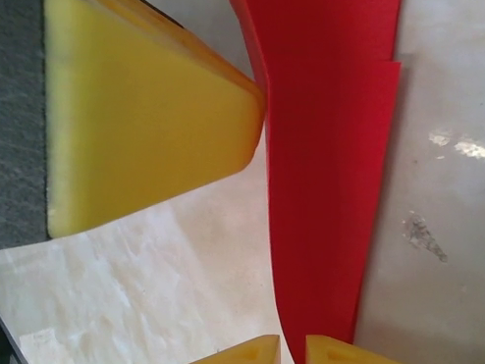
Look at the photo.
* **the paper at [321, 164] distance (gripper tips):** 1.8 inches
